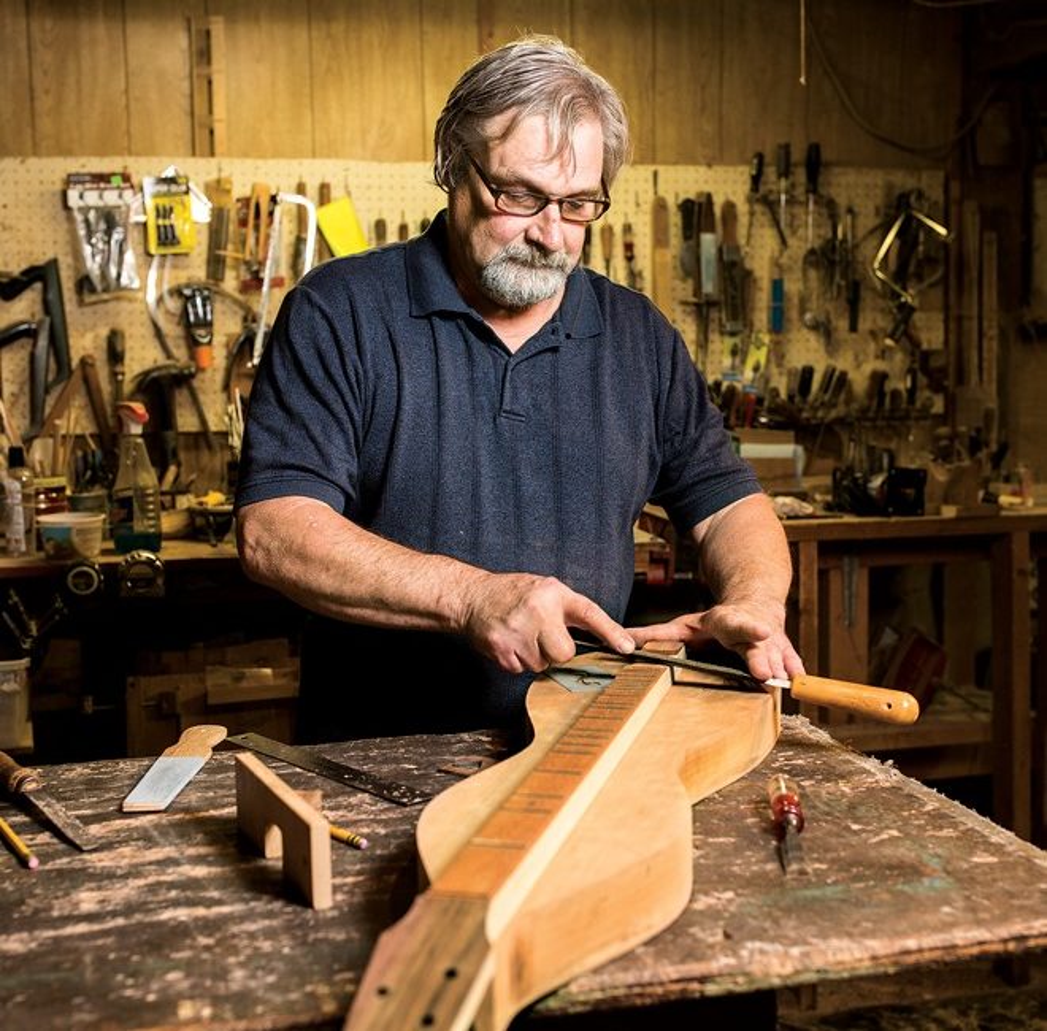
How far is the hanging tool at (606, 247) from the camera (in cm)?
415.6
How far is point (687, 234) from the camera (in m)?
4.227
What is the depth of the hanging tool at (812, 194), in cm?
428.1
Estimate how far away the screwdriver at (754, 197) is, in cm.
426.2
